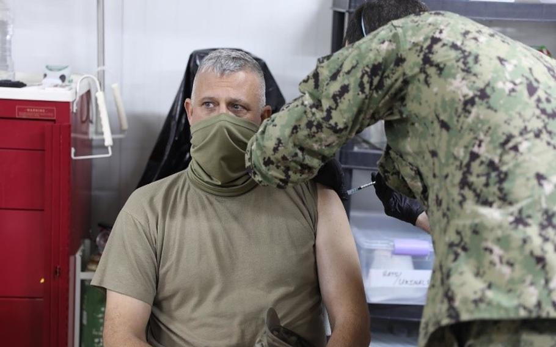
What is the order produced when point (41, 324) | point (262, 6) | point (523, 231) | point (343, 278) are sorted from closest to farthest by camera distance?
point (523, 231)
point (343, 278)
point (41, 324)
point (262, 6)

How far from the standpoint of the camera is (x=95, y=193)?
3195 millimetres

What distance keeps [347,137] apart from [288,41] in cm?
193

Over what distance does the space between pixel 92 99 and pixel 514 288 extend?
2.15 meters

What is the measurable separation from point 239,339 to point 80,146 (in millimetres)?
1205

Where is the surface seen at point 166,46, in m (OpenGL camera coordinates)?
(-0.46, 0.52, -3.12)

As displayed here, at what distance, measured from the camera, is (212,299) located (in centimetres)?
184

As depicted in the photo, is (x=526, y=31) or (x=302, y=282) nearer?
(x=302, y=282)

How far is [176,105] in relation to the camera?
2832mm

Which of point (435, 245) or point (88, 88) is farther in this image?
point (88, 88)

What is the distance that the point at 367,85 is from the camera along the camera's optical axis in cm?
121

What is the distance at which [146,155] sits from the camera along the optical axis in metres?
3.20

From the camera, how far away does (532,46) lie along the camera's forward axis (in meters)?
3.20

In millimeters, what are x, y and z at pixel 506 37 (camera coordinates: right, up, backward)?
(372, 221, -1235)

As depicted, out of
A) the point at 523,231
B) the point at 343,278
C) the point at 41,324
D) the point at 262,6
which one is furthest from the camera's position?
the point at 262,6

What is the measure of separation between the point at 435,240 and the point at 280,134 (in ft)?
1.03

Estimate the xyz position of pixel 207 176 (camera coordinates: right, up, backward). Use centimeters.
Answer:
(-18, -1, -189)

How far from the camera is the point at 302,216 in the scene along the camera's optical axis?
6.38 feet

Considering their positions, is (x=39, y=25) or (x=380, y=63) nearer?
(x=380, y=63)

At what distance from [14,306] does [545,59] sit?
6.67 ft

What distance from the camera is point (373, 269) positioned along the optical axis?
287 centimetres

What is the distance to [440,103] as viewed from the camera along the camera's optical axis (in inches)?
46.5

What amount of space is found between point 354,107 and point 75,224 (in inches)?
67.6
